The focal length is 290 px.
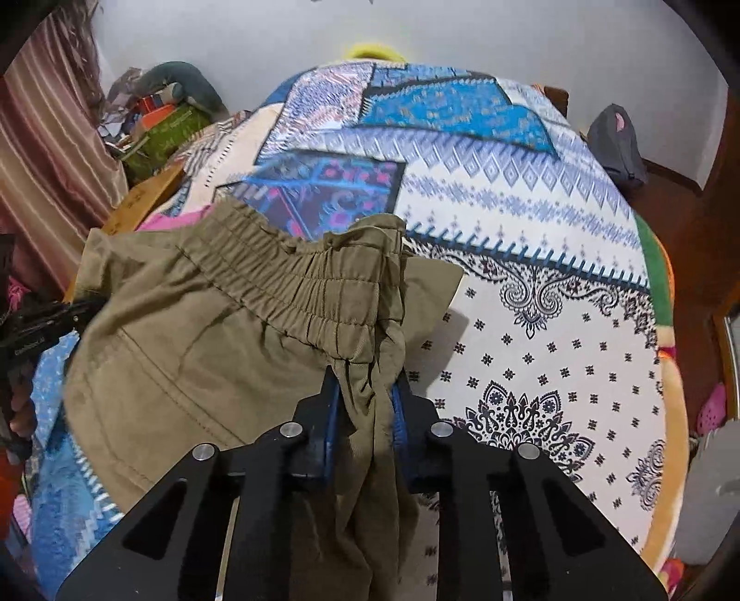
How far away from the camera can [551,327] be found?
155 mm

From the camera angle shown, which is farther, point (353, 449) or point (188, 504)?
point (353, 449)

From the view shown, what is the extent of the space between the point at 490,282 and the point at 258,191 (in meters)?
0.202

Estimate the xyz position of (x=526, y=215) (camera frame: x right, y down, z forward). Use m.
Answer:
(0.126, -0.070, 0.184)

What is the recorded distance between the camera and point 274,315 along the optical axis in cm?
14.8

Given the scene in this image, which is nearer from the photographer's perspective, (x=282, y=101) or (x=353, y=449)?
(x=353, y=449)

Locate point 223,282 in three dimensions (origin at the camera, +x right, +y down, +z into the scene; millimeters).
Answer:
(-86, -16, 164)

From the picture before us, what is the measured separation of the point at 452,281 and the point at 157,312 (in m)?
0.186

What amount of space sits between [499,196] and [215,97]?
171.0 cm

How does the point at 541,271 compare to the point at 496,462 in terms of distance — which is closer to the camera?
the point at 496,462

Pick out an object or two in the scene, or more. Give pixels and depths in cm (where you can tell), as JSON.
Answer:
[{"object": "elastic waistband", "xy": [295, 287], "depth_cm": 14.9}, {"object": "grey bag", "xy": [615, 143]}]

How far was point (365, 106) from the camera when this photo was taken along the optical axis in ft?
1.259

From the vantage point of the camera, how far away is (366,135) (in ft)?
0.748

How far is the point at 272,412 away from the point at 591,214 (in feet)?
0.888

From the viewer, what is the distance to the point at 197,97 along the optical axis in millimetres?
1071

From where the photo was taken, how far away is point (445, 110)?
267 millimetres

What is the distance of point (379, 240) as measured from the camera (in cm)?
13.2

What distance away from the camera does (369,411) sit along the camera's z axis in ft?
0.346
